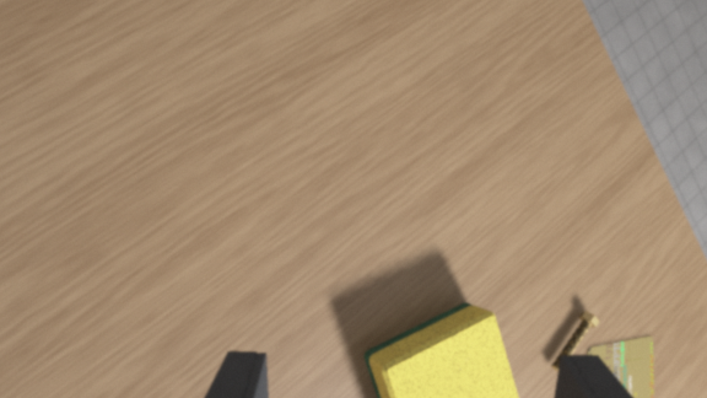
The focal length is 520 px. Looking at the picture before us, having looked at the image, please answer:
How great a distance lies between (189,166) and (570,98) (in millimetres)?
215

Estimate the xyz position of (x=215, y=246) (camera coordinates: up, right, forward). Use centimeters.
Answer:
(-2.1, -6.1, 23.2)

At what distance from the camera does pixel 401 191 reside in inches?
10.39

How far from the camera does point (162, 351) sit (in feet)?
0.737

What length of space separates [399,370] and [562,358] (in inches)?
4.62

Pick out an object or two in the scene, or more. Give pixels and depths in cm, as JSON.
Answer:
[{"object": "bolt", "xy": [577, 335], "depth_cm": 29.9}, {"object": "card", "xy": [631, 367], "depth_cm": 32.2}, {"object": "sponge", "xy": [446, 371], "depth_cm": 24.7}]

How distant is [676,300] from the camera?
33.7cm

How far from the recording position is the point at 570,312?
1.000 ft

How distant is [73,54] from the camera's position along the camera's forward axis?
21.0 centimetres

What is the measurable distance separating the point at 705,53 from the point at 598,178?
3.887ft

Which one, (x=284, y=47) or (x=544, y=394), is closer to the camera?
(x=284, y=47)

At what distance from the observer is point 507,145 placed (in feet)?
0.940

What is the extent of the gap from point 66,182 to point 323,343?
132 millimetres

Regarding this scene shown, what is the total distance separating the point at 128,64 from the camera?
0.218 meters

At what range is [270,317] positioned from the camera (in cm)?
24.1

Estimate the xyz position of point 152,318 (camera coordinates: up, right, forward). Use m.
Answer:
(-0.051, -0.086, 0.223)

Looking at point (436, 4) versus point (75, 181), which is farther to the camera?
point (436, 4)

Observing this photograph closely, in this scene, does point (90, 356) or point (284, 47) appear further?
point (284, 47)
